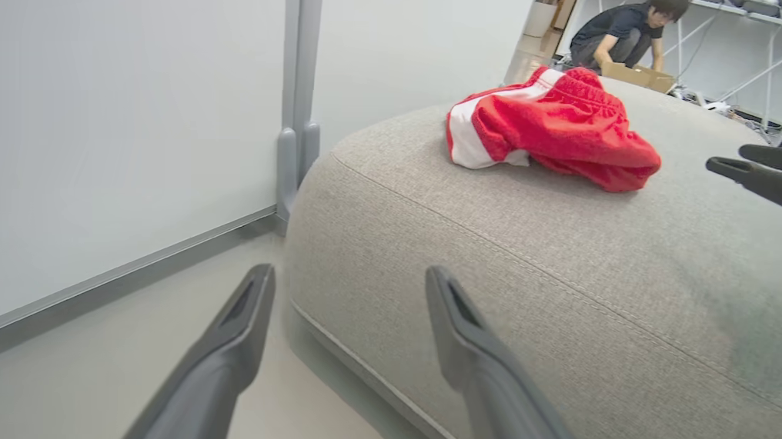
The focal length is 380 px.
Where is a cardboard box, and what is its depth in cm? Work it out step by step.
Position in the image: (655, 78)
Endpoints: (604, 65), (672, 85)
Apparent size = √((672 − 604)² + (85 − 65)²) = 71 px
Physical size ≈ 35.7 cm
Depth = focal length × physical size ÷ apparent size = 380 × 35.7 ÷ 71 = 191.1 cm
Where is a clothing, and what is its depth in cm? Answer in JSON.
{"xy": [552, 119], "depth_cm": 32.6}
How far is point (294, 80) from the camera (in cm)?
65.5
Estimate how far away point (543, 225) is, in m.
0.33
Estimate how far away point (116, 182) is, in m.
0.51
